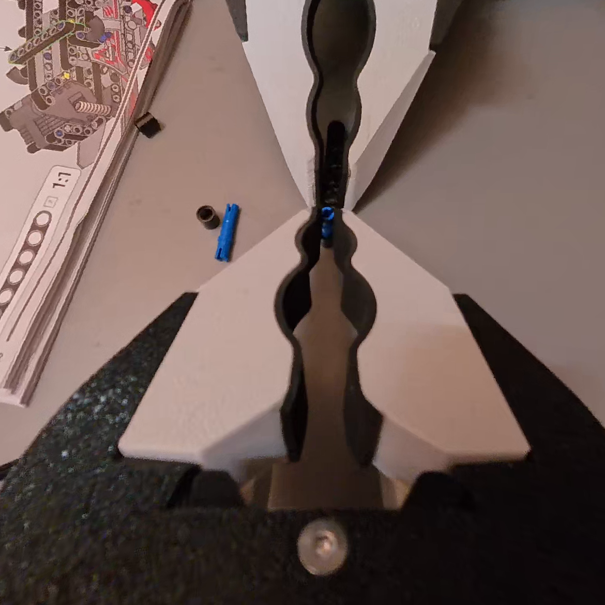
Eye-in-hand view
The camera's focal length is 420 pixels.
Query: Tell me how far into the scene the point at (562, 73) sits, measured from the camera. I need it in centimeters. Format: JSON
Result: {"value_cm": 17.7}
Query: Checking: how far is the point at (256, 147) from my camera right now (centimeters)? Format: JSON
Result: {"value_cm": 17.9}
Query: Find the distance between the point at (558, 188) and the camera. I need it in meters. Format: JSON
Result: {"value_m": 0.164}
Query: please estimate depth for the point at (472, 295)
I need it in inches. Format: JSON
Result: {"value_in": 6.2}
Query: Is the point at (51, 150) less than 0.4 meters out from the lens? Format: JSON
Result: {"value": true}
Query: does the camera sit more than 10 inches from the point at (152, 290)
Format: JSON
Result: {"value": false}
